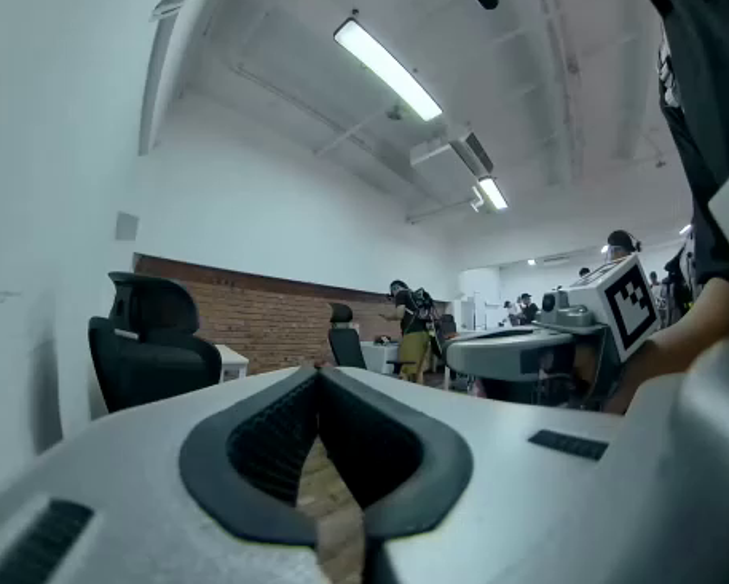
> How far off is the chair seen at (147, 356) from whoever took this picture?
Looks like 50.1cm.
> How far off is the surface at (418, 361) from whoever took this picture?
Looks like 267.0cm.
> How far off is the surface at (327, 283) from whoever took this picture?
Looks like 289.3cm.
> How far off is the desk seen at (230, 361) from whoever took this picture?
Looks like 147.4cm.
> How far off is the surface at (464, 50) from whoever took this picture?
Looks like 158.6cm.
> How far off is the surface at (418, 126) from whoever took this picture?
Looks like 263.5cm.
